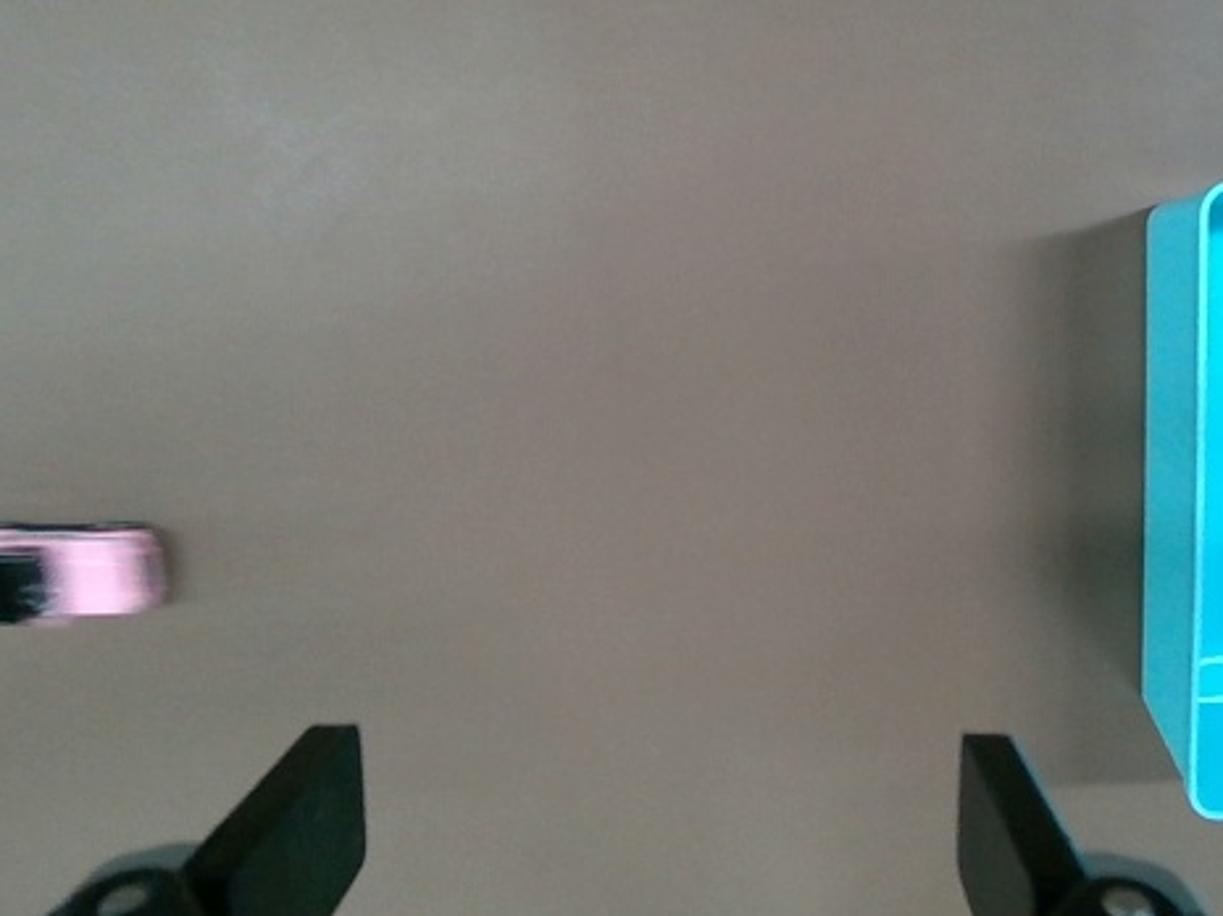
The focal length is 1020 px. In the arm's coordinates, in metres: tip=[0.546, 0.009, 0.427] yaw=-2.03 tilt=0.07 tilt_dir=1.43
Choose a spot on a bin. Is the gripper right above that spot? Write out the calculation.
Bin: at (1169, 483)
Spot straight below the gripper: (759, 381)
Gap right in the picture ≈ 0.218 m
Gap up in the picture ≈ -0.050 m
Picture right, in the arm's axes = (cos(yaw), sin(yaw)) = (cos(-2.03), sin(-2.03)) = (-0.443, -0.896)
Picture up, in the arm's axes = (-sin(yaw), cos(yaw)) = (0.896, -0.443)
Move = gap right × picture right + gap up × picture up = 0.218 × (-0.443, -0.896) + (-0.050) × (0.896, -0.443) = (-0.141, -0.173) m
Goal = tip + move = (0.546, 0.009) + (-0.141, -0.173) = (0.405, -0.164) m
Distance to move = √((-0.141)² + (-0.173)²) = 0.223 m
Lined up (within 0.02 m)? 0.223 ≥ 0.02, so no
